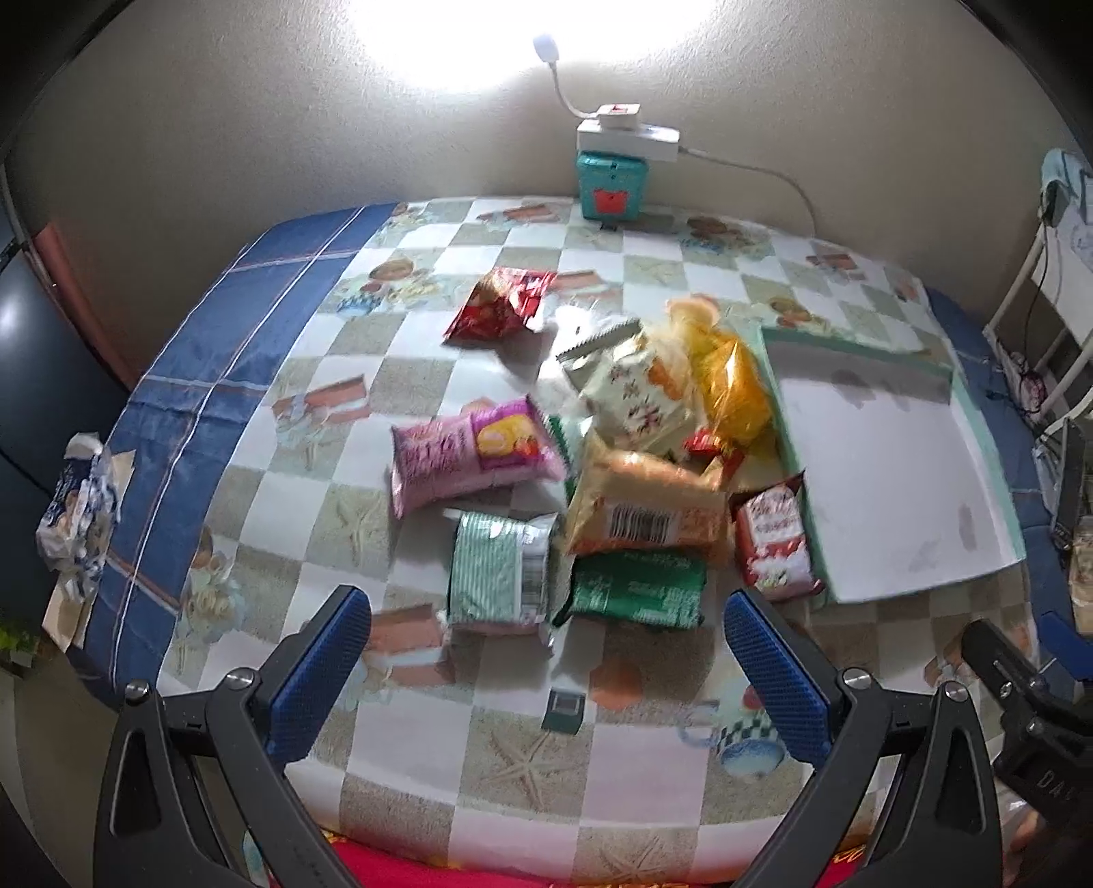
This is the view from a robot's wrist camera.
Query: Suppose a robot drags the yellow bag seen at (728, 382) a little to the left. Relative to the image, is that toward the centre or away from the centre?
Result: Toward the centre
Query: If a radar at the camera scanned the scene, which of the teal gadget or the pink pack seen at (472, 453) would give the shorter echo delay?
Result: The pink pack
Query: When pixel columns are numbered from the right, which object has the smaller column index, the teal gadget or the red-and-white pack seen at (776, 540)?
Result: The red-and-white pack
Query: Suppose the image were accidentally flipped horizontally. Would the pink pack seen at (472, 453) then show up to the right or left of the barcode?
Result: Right
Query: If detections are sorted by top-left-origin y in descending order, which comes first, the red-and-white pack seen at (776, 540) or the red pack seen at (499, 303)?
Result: The red-and-white pack
